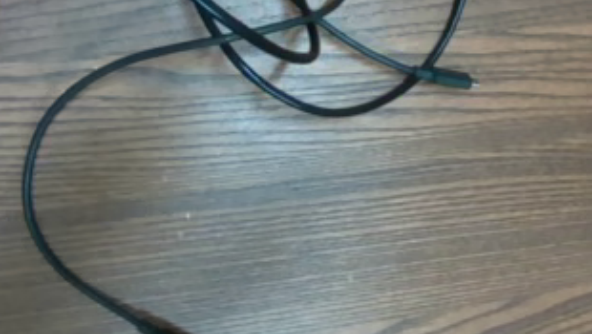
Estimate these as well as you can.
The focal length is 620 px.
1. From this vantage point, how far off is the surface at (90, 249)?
32.8 cm
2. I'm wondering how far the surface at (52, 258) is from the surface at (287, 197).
12.5 cm
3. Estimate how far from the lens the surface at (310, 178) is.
34.5 cm
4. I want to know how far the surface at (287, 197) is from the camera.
34.4 cm
